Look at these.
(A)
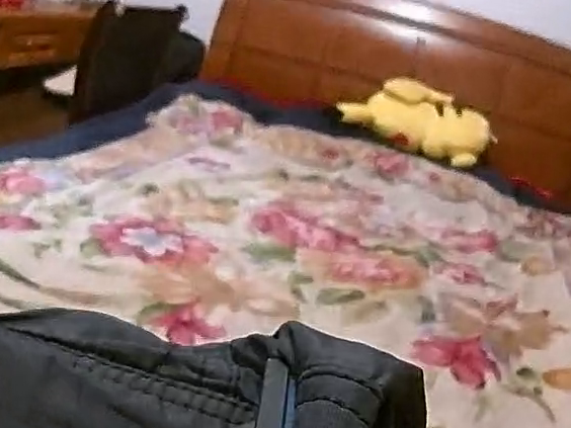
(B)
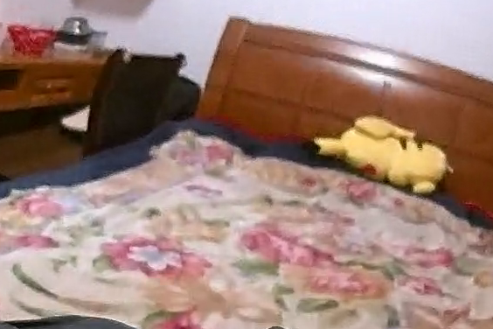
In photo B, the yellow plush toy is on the right.
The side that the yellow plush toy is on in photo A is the right.
